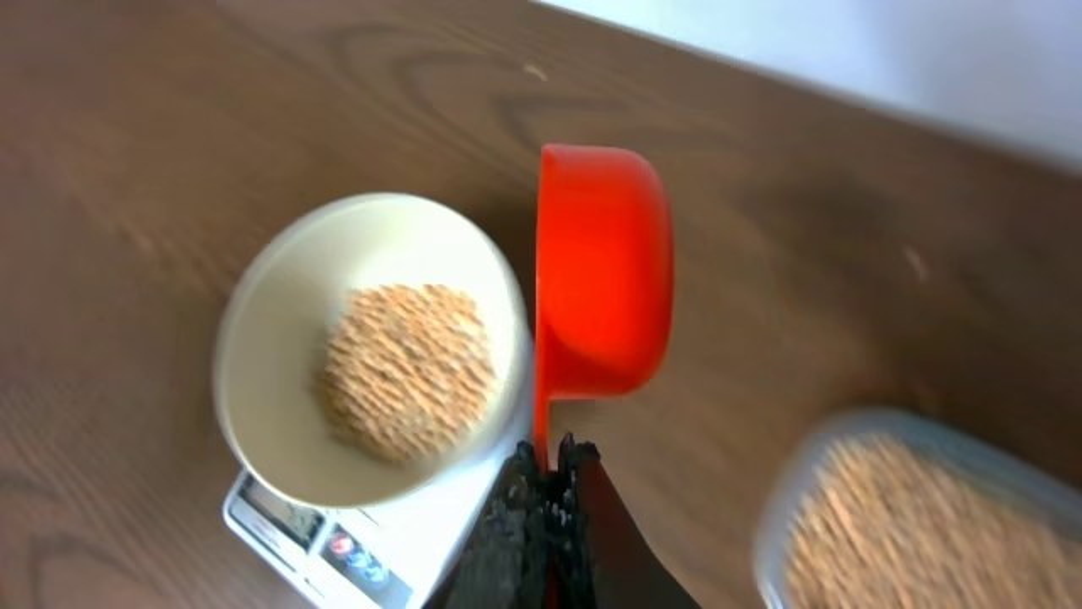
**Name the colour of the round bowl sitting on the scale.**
Off-white

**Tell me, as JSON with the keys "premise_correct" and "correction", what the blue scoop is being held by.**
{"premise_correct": false, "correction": "The scoop is red, not blue, and it is held by the dark gripper."}

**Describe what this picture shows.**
A dark gripper holds a measuring scoop above a brown wood-grain table, beside a bowl of tan grains on a scale and a container with more of the grains.

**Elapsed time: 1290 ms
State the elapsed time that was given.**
The elapsed time given is 1290 ms.

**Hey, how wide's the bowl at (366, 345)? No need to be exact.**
About 171 millimetres, judging by the image.

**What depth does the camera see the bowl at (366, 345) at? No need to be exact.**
Close to 343 millimetres.

